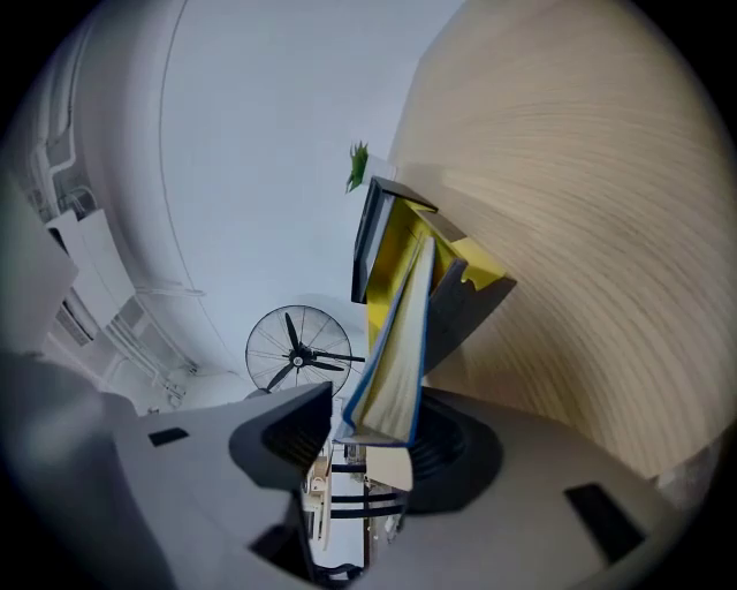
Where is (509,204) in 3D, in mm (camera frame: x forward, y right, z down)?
(101, 109, -72)

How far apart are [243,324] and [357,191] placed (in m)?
1.51

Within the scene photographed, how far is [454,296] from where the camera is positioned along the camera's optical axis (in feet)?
0.33

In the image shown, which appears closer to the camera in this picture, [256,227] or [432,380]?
[432,380]

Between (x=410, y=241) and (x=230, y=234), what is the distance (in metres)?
1.12

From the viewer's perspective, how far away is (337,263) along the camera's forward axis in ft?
3.44

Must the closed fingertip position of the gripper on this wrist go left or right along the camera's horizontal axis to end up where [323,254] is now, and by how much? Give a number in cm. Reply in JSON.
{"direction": "left", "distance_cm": 25.0}

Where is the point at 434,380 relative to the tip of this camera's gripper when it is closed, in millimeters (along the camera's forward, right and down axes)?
(57, 78, 32)

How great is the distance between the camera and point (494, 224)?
11.7 cm

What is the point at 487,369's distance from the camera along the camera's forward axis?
0.11 meters

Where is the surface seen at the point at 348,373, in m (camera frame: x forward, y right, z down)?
(1.224, -0.133, 0.555)

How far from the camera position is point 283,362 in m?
1.14

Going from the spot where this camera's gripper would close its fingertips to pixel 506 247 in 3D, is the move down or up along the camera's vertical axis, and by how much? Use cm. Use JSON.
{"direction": "up", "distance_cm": 9.1}

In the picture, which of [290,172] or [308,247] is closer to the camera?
[290,172]

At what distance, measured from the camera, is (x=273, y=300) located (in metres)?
1.24

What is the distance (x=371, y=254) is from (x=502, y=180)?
24.8cm

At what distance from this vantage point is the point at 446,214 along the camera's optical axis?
0.19 metres

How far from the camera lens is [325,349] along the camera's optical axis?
4.108 ft

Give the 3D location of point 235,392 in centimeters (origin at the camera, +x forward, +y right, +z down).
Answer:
(206.6, -196.1, 140.5)

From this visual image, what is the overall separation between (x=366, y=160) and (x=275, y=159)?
53.3cm

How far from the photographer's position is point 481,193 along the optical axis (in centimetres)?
13.0

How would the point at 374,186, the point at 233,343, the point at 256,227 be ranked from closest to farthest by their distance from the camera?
the point at 374,186 → the point at 256,227 → the point at 233,343

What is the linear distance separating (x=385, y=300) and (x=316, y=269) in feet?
2.75

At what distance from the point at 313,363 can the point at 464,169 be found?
1.27 metres

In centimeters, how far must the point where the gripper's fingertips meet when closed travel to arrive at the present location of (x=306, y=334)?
117.9

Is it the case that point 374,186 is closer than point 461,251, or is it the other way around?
point 461,251

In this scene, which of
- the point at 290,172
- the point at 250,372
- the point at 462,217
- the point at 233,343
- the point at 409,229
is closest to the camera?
the point at 462,217
